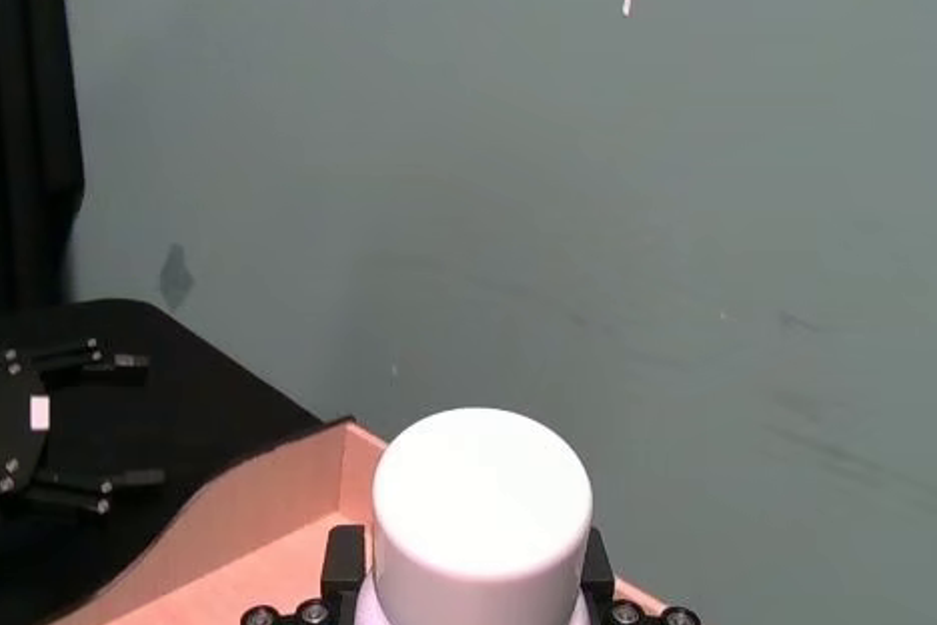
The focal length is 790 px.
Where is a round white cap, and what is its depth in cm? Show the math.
Location: (483, 495)
Opposite edges: (375, 537), (585, 537)
Span in the image = 585 − 375 = 210 px
Physical span ≈ 3.1 cm
Depth = focal length × physical span / span in the image = 790 × 3.1 / 210 = 11.7 cm
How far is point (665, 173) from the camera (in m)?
0.44
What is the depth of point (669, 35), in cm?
42.0
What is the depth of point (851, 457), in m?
0.40
